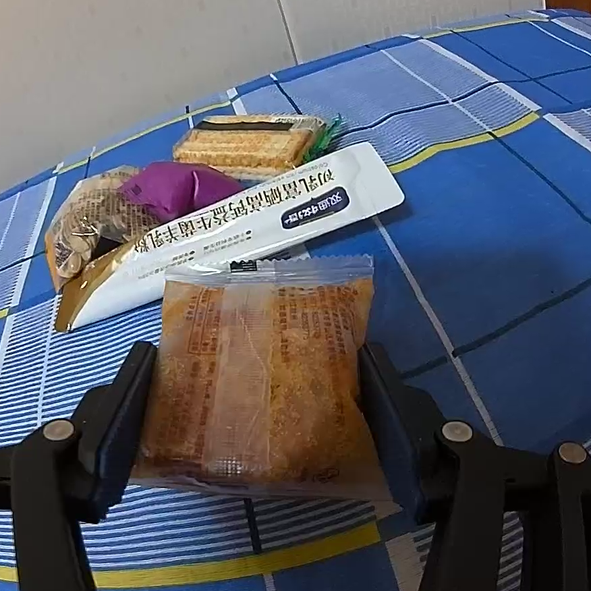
Would a 10 centimetres gap between the fingers be too small for the orange crumbly cake? (yes/no)
=> No
Relative to the cracker pack at pixel (246, 147), where is the purple wrapped treat at pixel (179, 187) along the camera's left/right, up/down and forward/back axes?
=> Left by 3.0 centimetres, down by 2.9 centimetres, back by 4.2 centimetres
Going by the picture alone, is the orange crumbly cake up or down from the purple wrapped treat? One word.
=> Down
Along the camera's depth axis, is the orange crumbly cake closer or farther than the cracker pack?
=> Closer
Would a robot that picked up the long white sachet and carried it to the orange crumbly cake need to move it farther from the camera or closer to the camera?
=> Closer
